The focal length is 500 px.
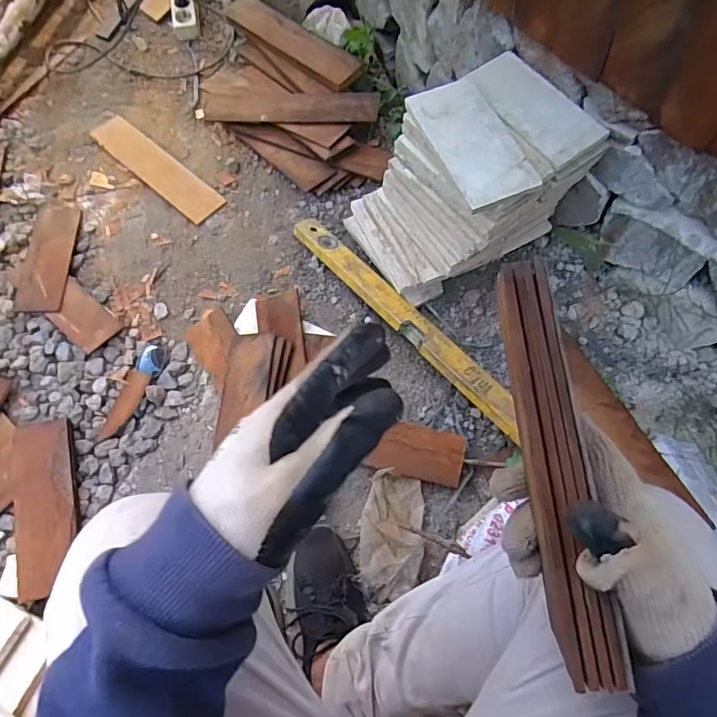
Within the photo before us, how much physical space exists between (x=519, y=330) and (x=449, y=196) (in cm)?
48.0

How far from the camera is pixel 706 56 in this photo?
1.753 feet

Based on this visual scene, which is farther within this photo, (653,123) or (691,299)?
(691,299)

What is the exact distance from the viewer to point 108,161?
106.5cm

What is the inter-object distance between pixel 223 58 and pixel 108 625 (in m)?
1.303

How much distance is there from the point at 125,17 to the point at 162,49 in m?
0.147

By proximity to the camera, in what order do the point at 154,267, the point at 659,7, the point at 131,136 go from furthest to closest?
the point at 131,136 → the point at 154,267 → the point at 659,7

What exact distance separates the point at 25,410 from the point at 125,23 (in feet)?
3.296

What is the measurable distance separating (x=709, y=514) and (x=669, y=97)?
512mm

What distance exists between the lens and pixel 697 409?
0.796m

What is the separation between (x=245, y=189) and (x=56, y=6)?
2.708 ft

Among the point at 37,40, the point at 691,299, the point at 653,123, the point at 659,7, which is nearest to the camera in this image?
the point at 659,7

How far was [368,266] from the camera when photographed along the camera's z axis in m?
0.878

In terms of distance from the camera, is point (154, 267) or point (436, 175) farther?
point (154, 267)

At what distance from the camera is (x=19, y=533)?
721 millimetres

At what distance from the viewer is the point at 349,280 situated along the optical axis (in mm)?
860

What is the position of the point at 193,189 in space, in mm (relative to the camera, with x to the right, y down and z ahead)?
(-332, -340, 1017)

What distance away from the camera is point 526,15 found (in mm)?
704

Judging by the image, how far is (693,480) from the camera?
66.9cm

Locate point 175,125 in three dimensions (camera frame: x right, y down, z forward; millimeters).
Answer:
(-402, -513, 1111)

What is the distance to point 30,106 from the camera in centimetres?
113.0

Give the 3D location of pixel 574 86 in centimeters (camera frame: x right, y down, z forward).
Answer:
(30.8, -38.8, 71.9)

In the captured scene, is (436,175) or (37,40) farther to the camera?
(37,40)
